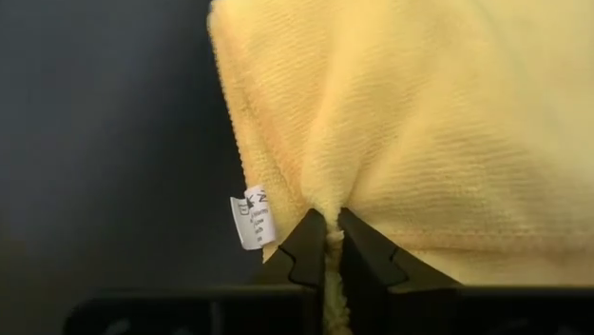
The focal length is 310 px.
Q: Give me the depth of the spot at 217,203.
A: 11.1 centimeters.
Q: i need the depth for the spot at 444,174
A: 9.6 centimeters.
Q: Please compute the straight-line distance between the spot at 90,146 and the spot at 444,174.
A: 13.9 centimeters.
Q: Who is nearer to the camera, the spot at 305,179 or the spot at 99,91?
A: The spot at 305,179.
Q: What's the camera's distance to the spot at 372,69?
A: 10.8 centimeters.
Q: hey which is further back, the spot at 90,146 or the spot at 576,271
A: The spot at 90,146.
